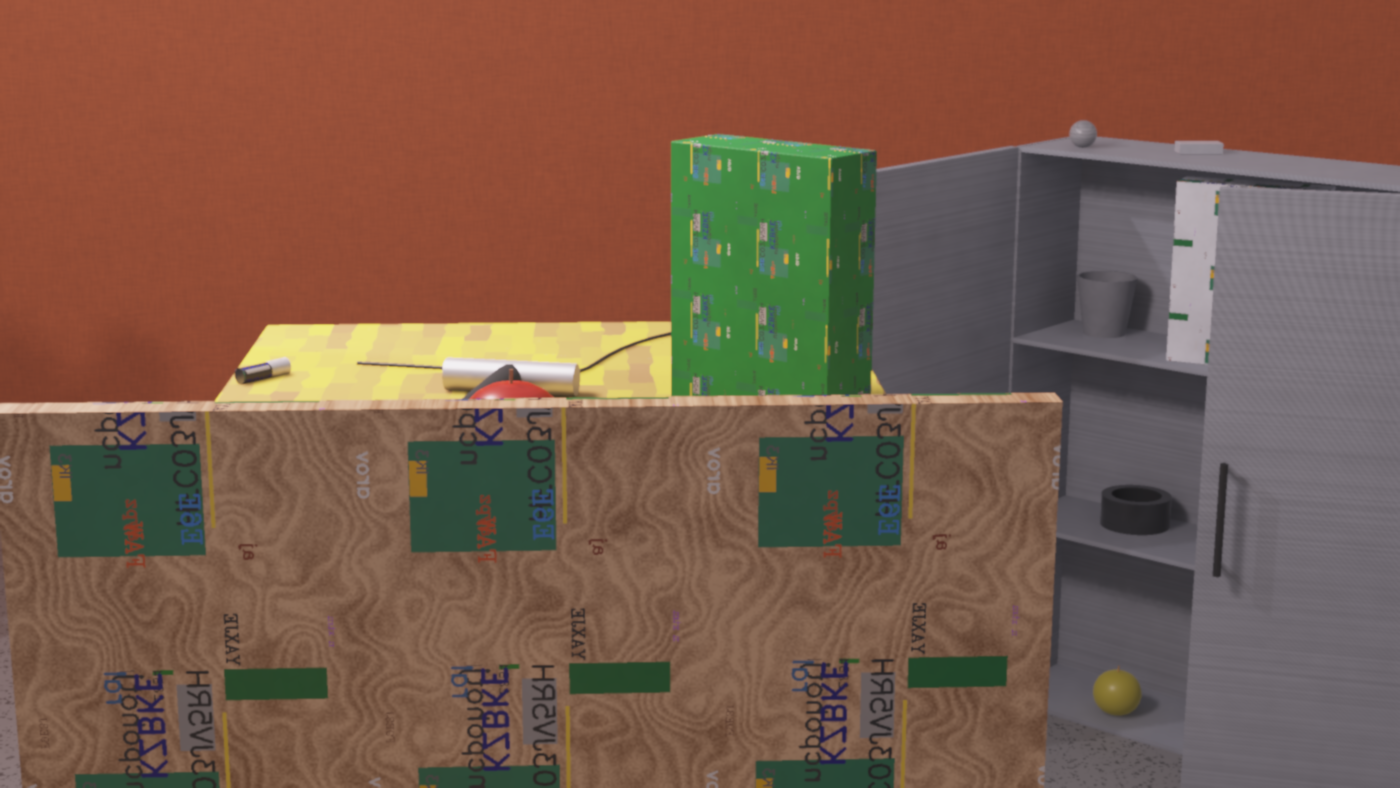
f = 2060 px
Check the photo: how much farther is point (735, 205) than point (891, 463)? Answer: 0.48 m.
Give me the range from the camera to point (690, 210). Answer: 1.63 m.
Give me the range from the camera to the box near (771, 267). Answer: 1.59 m.
